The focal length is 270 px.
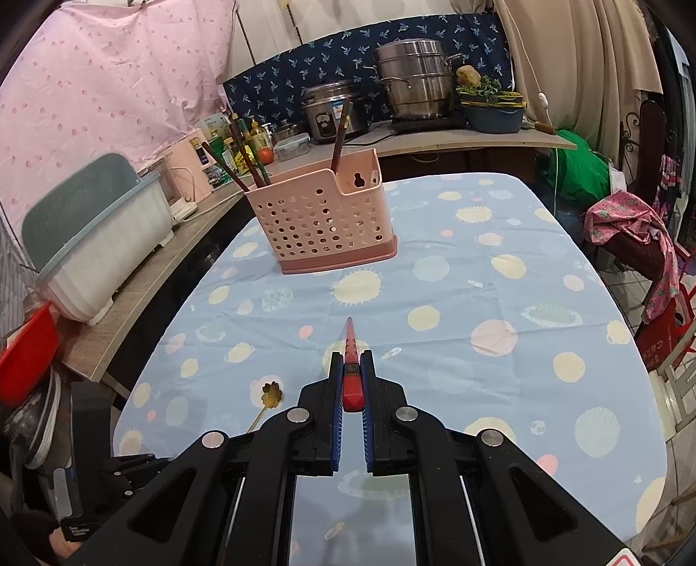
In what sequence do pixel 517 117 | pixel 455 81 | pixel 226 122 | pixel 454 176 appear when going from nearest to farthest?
pixel 454 176 < pixel 517 117 < pixel 455 81 < pixel 226 122

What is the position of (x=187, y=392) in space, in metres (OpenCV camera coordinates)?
(-0.211, 0.141, 0.297)

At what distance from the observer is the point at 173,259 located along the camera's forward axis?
0.491 metres

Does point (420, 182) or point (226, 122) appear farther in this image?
point (226, 122)

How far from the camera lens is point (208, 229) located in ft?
1.956

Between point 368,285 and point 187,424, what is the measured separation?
29.2 cm

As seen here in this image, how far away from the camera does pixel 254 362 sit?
1.015 ft

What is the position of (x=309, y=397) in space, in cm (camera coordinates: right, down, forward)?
(-1.3, 3.8, 8.6)

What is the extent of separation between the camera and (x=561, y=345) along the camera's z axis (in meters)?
0.206

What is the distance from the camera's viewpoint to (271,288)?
417 millimetres

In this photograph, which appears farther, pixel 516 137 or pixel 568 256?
pixel 516 137

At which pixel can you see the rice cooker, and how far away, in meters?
[331, 110], 0.937 meters

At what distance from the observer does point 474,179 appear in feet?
1.749

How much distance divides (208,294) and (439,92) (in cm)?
96.5

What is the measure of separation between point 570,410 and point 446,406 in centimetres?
11.7

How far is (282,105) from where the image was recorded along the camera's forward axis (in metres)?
1.201

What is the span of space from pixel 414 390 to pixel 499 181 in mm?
499

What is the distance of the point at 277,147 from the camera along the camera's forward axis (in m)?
0.970
